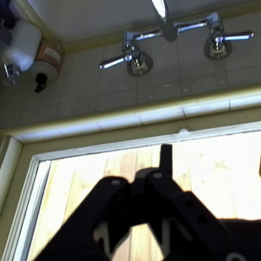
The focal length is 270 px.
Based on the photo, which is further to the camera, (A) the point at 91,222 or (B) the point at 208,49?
(B) the point at 208,49

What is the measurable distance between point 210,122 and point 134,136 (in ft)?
0.621

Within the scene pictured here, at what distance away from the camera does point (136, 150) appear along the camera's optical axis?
686 millimetres

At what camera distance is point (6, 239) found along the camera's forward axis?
65.2 cm

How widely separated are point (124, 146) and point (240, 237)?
1.922ft

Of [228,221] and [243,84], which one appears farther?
[243,84]

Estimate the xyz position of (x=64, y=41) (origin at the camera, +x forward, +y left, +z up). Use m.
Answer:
(0.824, 0.193, 0.262)

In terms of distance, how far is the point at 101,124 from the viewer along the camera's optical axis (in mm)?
672

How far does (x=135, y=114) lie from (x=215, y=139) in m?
0.200

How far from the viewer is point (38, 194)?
0.752 m

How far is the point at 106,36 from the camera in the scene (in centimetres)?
79.0

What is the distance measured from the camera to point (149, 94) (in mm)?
641

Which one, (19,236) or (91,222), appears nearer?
(91,222)

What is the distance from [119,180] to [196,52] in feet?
1.986

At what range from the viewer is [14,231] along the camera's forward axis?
671 millimetres

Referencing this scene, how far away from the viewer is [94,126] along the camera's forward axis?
0.677 meters

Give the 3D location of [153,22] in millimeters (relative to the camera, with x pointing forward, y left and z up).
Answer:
(749, -66, 305)

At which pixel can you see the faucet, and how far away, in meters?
(168, 33), 0.631 meters
